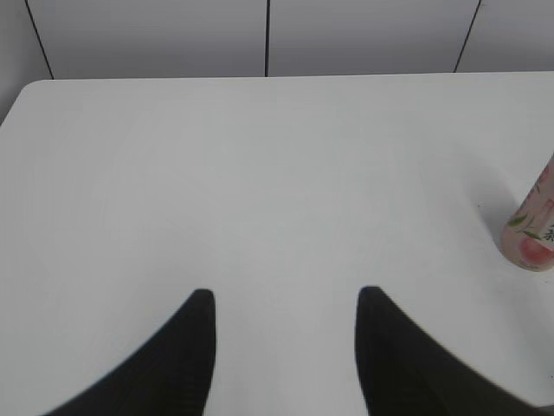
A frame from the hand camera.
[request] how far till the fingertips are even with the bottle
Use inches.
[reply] The bottle lies ahead of the gripper tips, along the gripper axis, by 11.8 inches.
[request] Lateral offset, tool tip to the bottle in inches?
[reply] Measured sideways from the fingers, the position of the bottle is 10.0 inches to the right.
